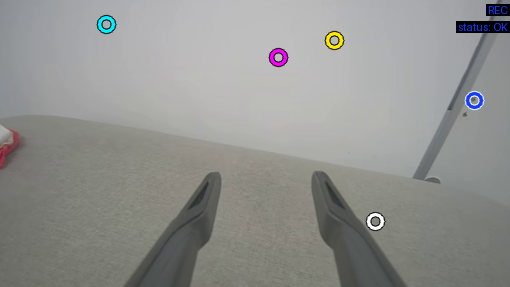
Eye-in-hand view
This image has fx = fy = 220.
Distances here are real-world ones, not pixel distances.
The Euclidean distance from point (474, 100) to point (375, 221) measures 43.2 centimetres.
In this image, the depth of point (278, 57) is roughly 45.6 centimetres.
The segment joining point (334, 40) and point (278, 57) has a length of 11.3 centimetres.
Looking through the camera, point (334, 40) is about 42.7 centimetres away.
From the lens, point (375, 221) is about 26.5 centimetres away.
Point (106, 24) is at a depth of 48.7 centimetres.
